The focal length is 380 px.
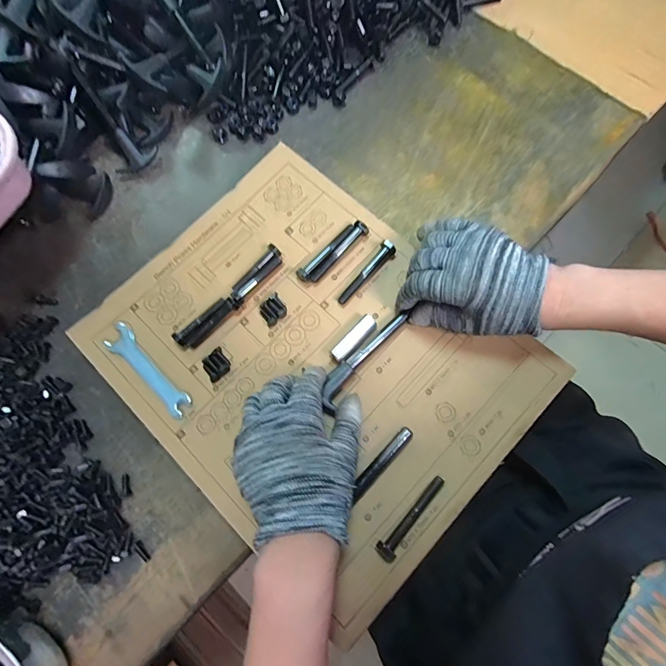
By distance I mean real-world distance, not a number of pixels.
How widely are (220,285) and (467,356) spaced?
0.251 m

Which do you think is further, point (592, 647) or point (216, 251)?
point (216, 251)

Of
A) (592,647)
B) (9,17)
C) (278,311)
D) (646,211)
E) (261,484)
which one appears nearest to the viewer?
(592,647)

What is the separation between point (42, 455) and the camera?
366 millimetres

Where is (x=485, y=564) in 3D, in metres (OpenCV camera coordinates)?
(0.131, 0.199, 0.314)

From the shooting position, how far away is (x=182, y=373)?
36.0 cm

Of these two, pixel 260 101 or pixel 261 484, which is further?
pixel 260 101

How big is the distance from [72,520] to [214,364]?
0.628 ft

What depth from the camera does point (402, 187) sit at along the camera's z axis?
1.433 ft

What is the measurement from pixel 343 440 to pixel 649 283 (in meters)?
0.258

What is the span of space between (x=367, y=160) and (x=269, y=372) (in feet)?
0.910

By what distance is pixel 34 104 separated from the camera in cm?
41.8

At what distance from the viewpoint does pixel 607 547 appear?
183 mm

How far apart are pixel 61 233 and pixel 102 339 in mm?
183

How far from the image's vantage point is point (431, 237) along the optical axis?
0.328 metres

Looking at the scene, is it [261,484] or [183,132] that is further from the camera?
[183,132]

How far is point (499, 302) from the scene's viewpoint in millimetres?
291

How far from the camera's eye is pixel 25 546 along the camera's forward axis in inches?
12.98

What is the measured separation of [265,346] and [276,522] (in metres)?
0.167

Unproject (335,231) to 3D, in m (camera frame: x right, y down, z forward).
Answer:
(0.002, -0.104, 0.393)

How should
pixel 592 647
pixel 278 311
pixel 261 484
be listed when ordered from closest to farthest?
pixel 592 647 < pixel 261 484 < pixel 278 311

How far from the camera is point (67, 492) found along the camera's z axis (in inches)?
13.91

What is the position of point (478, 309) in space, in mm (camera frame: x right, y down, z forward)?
(115, -18, 295)
